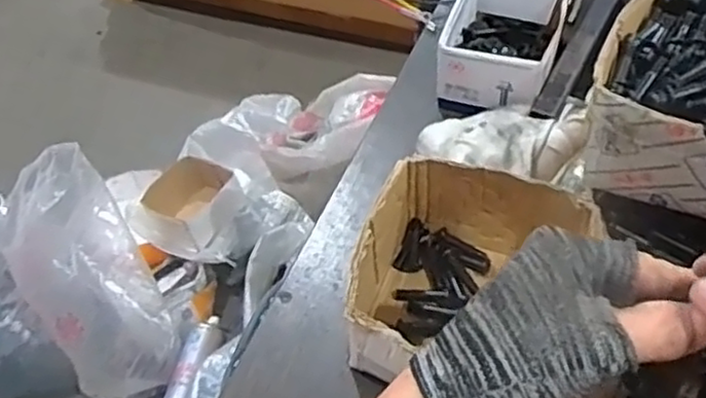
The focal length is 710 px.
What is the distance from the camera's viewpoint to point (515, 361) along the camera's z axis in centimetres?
30.1

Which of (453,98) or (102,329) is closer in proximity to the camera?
(453,98)

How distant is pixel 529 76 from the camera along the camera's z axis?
56.0 cm

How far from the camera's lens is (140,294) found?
1152 mm

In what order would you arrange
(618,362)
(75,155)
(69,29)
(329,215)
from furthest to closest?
1. (69,29)
2. (75,155)
3. (329,215)
4. (618,362)

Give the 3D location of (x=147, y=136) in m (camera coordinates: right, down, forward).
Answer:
(-0.464, -0.142, 1.609)

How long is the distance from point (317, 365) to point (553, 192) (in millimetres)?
193

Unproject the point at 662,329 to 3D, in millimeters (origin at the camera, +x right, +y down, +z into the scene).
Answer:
(132, 56, 308)

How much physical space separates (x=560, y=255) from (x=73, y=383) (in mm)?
984

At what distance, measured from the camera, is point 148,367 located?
3.605 feet

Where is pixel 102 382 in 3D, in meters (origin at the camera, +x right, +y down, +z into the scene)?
(-0.388, 0.282, 1.120)

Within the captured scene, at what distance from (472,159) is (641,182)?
140 mm

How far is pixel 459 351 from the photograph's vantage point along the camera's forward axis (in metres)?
0.313

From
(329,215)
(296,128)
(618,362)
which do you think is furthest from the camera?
(296,128)

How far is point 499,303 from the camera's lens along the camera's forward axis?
31.6 centimetres

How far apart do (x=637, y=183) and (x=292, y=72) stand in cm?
149.2

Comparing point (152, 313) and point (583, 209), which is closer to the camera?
point (583, 209)

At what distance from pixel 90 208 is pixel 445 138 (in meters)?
0.723

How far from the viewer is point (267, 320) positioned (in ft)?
1.639

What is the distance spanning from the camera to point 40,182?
1034mm

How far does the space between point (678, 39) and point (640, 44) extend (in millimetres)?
22

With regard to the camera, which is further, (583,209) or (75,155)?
(75,155)

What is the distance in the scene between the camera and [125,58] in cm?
173.8
